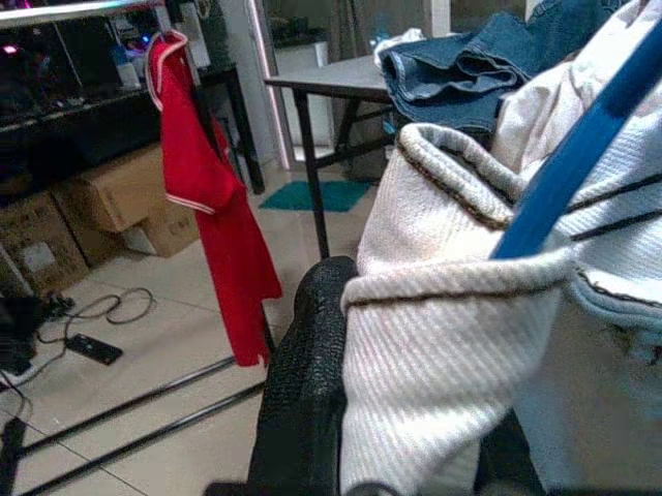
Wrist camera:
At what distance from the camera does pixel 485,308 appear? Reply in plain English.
The distance between the lens and pixel 485,308 is 6.2 cm.

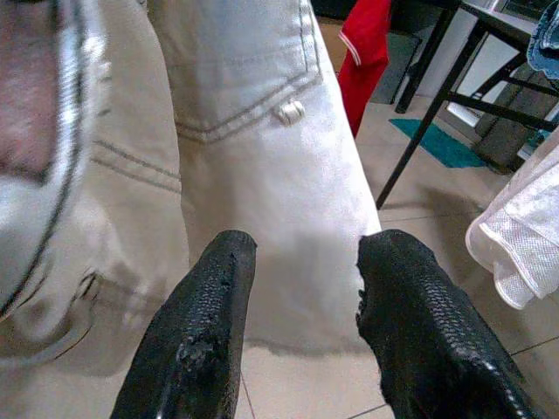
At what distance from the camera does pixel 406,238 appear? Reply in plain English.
The distance between the lens and pixel 406,238 is 8.7 cm.

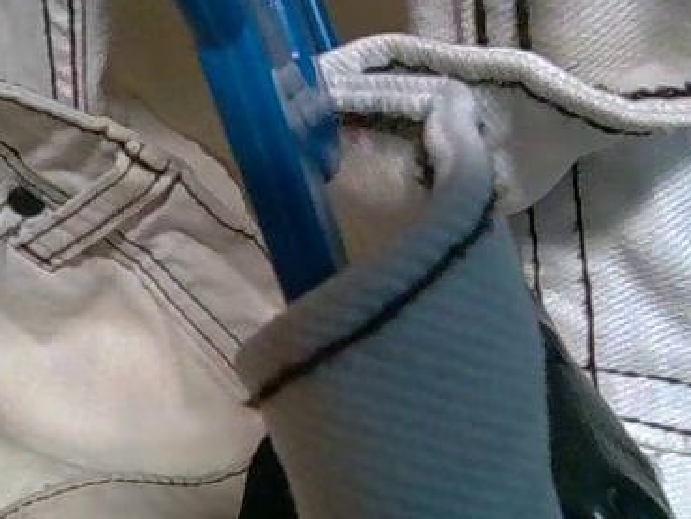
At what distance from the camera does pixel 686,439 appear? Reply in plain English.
The distance between the lens and pixel 686,439 is 10.7 cm.

